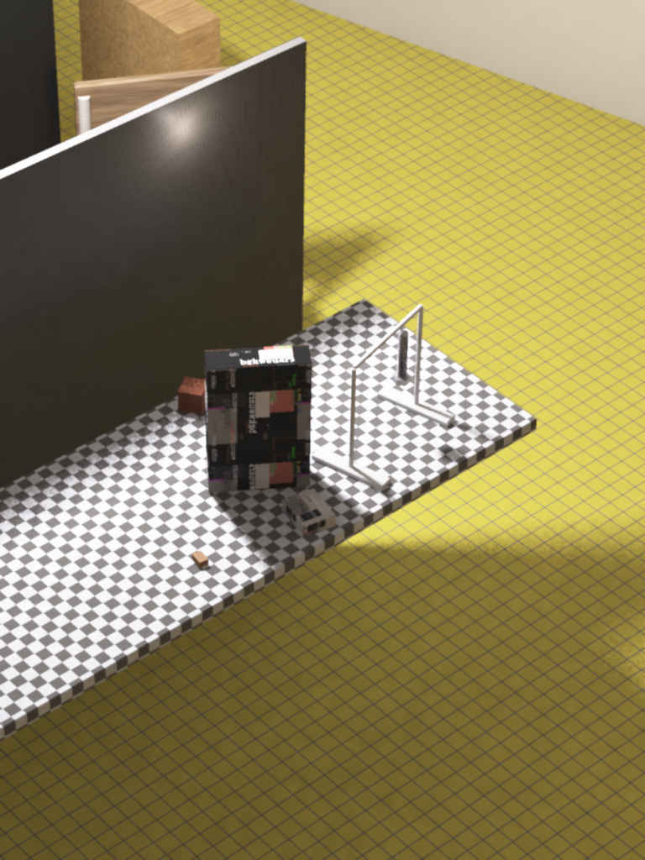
Operator: I'm wondering how far the spot at pixel (170, 457) is from the spot at pixel (14, 750). Report lengths in m. Number only.
Robot: 0.91
Operator: From where this photo was taken, how far away is the spot at pixel (220, 436) (m)? Number only.
Robot: 4.90
Operator: Checking: how far is the bolt at (401, 370) from my camera right now (m)? Number only.
Robot: 5.03
Operator: I want to know how far the box at (308, 512) is from the camera. Report lengths in m. Number only.
Robot: 4.91
